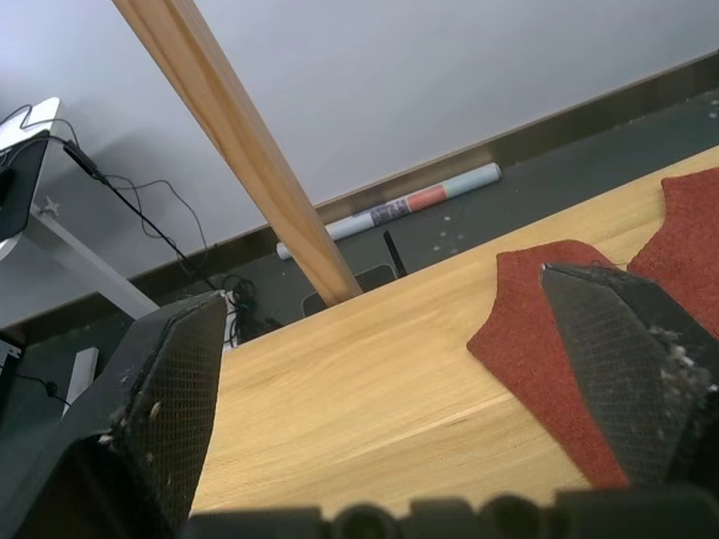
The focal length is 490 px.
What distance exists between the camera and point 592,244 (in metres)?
0.288

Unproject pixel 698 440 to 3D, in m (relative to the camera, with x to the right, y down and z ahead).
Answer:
(0.047, 0.024, 0.066)

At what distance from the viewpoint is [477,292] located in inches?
11.62

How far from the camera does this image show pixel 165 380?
75 millimetres

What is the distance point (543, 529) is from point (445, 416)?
0.703 ft

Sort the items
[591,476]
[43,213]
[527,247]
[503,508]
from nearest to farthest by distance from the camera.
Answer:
[503,508] < [591,476] < [527,247] < [43,213]

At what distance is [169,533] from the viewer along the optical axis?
0.263ft

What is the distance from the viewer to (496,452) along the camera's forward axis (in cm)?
23.9

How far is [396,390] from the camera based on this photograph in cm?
27.5

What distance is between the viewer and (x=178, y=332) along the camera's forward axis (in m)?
0.081

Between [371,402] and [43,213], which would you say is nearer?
[371,402]

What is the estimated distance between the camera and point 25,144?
2.476ft

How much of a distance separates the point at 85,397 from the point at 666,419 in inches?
3.42

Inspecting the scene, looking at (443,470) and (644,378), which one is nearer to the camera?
(644,378)

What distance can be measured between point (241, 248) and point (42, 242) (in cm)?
51.7

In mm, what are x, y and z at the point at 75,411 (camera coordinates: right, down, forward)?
(-43, 22, 73)

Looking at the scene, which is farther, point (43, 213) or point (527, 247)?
point (43, 213)

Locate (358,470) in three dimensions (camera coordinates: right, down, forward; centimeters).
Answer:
(0.0, 10.6, 25.6)

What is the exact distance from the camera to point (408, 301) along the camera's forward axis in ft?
1.012

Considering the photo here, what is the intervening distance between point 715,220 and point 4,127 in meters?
1.008

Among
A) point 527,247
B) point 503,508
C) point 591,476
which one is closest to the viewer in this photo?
point 503,508

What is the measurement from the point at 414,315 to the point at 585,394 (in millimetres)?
206
